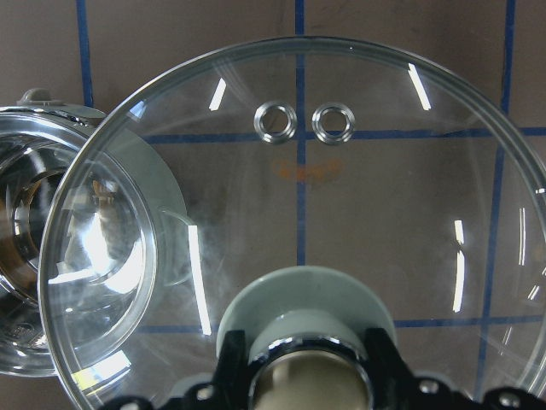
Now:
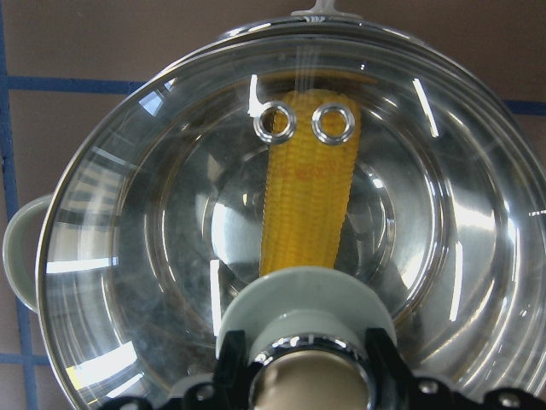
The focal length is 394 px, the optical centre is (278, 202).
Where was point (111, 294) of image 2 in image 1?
out of view
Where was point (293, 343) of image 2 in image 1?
moved
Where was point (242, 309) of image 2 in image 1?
moved
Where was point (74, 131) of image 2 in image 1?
out of view
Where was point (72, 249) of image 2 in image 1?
out of view
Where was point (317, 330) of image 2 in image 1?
moved
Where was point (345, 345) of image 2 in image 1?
moved
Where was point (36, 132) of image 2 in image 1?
out of view
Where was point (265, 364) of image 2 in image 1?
moved
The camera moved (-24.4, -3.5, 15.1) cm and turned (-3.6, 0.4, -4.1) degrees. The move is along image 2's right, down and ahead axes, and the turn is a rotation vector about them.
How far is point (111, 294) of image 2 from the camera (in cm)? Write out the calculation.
Same point in image 1: out of view, so can't triangulate
Depth ≈ 21.2 cm
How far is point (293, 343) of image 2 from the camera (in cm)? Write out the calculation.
Same point in image 1: it moved, so can't triangulate
Depth ≈ 13.1 cm
